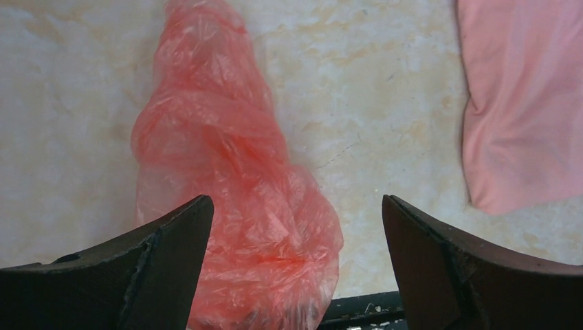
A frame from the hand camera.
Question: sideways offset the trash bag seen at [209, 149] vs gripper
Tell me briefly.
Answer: Roughly 6.1 cm left.

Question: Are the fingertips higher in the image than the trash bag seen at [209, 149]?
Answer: No.

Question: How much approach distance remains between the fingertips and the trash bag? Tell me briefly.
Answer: Approx. 6.1 cm.

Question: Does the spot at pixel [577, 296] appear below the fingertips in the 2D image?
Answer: Yes.

